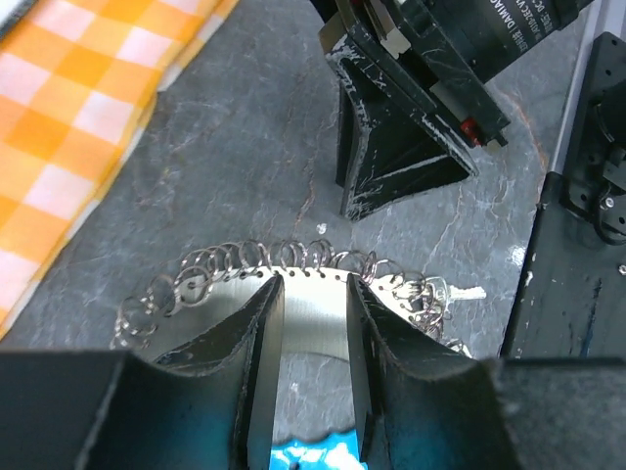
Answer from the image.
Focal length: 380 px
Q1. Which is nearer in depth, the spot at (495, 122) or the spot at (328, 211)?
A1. spot at (495, 122)

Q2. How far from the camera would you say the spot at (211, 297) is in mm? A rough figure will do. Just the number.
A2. 221

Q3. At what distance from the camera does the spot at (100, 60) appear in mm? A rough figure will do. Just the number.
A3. 226

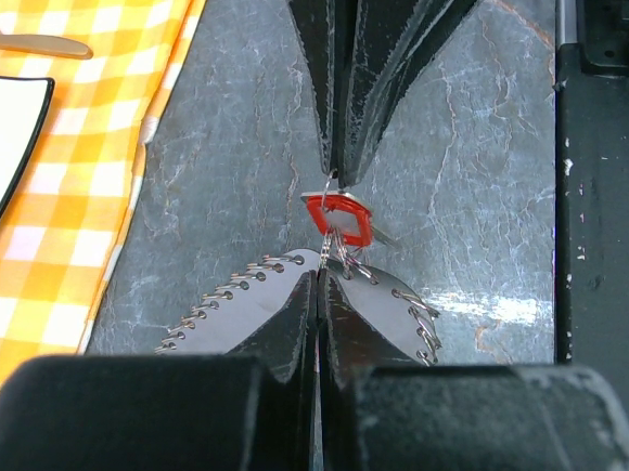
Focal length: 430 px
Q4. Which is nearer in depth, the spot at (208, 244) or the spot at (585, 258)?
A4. spot at (585, 258)

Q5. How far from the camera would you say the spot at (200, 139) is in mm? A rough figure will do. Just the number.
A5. 308

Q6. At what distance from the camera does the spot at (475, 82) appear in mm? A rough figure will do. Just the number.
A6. 291

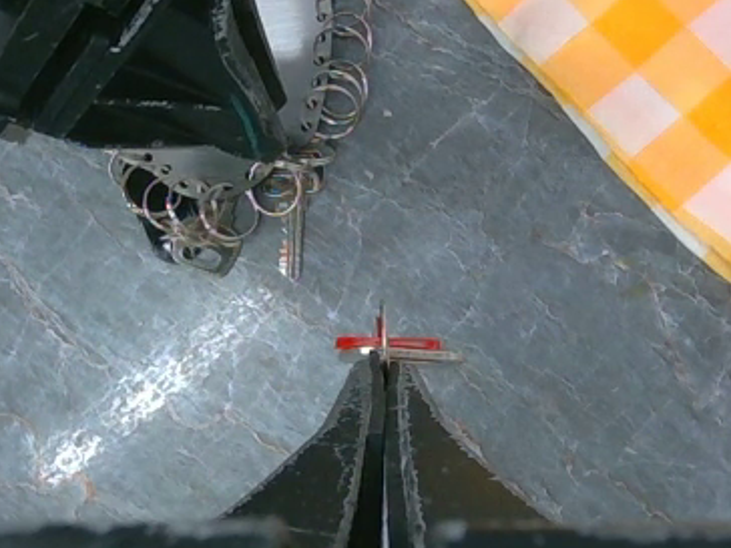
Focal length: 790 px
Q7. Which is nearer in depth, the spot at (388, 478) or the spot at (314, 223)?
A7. spot at (388, 478)

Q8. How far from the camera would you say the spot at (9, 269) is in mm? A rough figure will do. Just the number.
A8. 320

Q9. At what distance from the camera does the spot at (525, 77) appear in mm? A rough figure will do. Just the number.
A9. 306

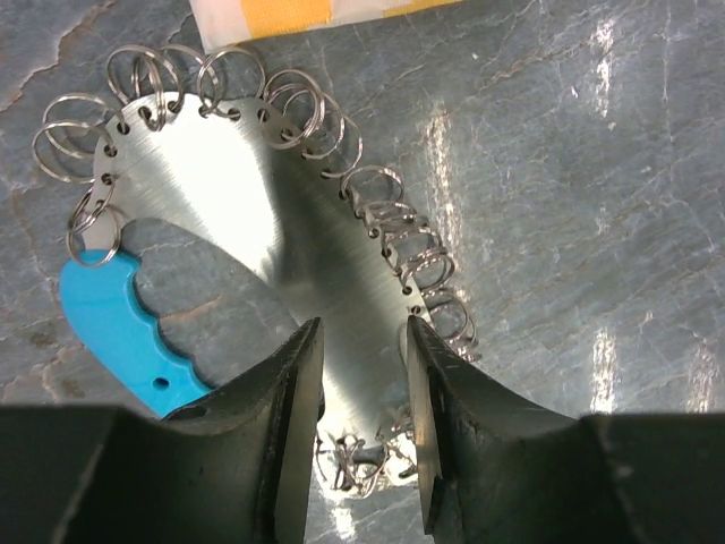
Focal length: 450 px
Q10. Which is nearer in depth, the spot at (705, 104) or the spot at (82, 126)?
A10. spot at (82, 126)

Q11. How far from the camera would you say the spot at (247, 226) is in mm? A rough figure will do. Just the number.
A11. 166

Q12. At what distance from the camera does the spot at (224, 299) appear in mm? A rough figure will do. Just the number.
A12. 177

